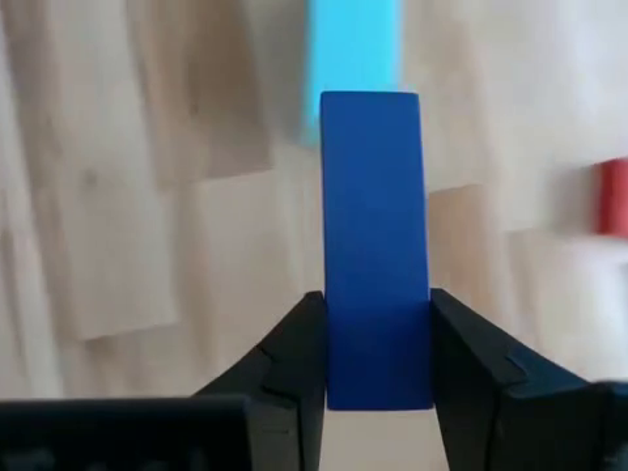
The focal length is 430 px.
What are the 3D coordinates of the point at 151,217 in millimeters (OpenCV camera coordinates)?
(-61, -7, 161)

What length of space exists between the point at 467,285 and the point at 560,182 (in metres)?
0.061

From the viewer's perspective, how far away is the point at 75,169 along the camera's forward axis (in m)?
0.159

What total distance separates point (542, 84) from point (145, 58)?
0.163 metres

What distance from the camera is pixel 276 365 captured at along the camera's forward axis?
0.068 m

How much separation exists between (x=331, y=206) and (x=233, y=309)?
83 millimetres

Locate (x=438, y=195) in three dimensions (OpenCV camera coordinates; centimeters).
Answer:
(5.1, -1.6, 17.1)

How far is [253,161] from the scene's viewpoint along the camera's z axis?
16.5cm

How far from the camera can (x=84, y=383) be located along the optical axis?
0.156 metres

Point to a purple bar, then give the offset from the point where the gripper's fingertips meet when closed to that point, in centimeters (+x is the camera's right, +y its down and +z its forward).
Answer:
(373,249), offset (-0.2, -1.6, -1.5)

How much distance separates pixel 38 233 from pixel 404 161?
13.6 centimetres

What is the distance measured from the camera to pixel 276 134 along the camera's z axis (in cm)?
16.7

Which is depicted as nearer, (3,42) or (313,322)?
(313,322)

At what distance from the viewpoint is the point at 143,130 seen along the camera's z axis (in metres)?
0.162

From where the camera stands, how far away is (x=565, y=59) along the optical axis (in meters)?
0.179

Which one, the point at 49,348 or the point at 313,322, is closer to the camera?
the point at 313,322

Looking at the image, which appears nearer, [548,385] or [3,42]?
[548,385]

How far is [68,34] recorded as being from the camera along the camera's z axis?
0.162m
